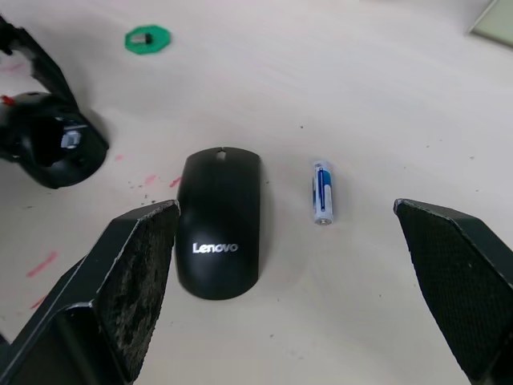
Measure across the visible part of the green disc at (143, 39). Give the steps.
Physical span ≈ 4.8 cm
Edge pixels: (125, 39), (170, 39)
Span in the image = 170 − 125 = 45 px
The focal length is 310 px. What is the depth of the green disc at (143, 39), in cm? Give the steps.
Depth = focal length × physical span ÷ span in the image = 310 × 4.8 ÷ 45 = 33.1 cm
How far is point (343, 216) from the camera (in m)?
0.216
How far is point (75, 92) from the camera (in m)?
0.286
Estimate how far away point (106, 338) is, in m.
0.057
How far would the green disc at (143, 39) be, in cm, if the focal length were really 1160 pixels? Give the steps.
Depth = focal length × physical span ÷ span in the image = 1160 × 4.8 ÷ 45 = 123.7 cm
